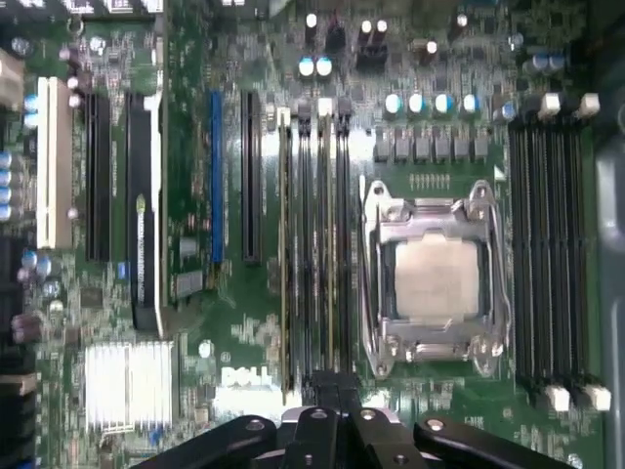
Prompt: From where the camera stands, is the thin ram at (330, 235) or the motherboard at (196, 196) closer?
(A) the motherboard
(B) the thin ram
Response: (A) the motherboard

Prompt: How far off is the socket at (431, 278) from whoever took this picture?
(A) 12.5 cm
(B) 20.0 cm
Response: (B) 20.0 cm

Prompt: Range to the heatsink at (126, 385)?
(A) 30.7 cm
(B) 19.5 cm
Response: (B) 19.5 cm

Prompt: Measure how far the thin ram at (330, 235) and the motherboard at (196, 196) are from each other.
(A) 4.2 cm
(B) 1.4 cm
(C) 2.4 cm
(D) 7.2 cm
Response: (D) 7.2 cm

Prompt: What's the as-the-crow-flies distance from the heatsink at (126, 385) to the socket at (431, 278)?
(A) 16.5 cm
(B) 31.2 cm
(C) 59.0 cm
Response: (A) 16.5 cm

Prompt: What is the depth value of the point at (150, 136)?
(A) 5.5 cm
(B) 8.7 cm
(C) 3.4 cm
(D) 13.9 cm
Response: (D) 13.9 cm

